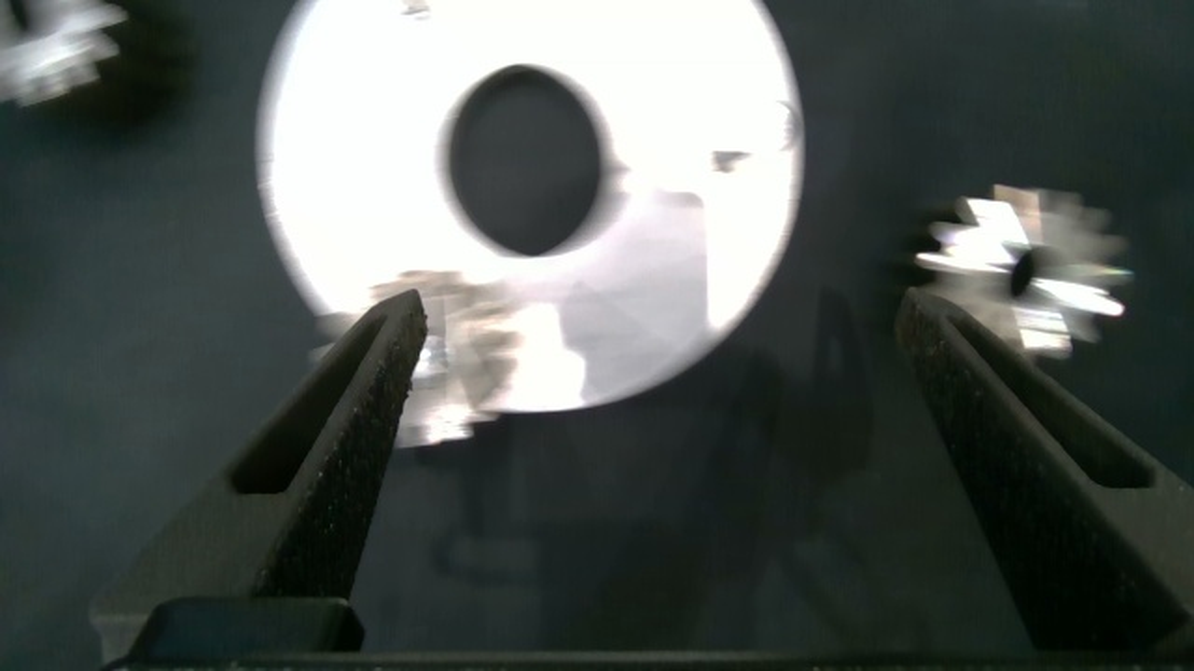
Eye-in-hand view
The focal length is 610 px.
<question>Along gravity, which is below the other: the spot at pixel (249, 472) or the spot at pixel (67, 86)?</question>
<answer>It's the spot at pixel (67, 86).</answer>
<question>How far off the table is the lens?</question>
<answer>The camera is at 170 mm.</answer>
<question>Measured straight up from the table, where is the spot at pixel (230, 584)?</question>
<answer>Its height is 114 mm.</answer>
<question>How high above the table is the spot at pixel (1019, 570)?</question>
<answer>It's 88 mm up.</answer>
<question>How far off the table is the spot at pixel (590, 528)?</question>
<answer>It's 0 mm up.</answer>
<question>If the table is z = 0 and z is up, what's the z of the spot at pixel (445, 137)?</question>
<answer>It's 0 mm up.</answer>
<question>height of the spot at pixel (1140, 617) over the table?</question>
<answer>Its height is 108 mm.</answer>
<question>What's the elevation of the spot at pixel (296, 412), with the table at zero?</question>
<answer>Its height is 87 mm.</answer>
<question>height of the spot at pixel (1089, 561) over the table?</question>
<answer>Its height is 101 mm.</answer>
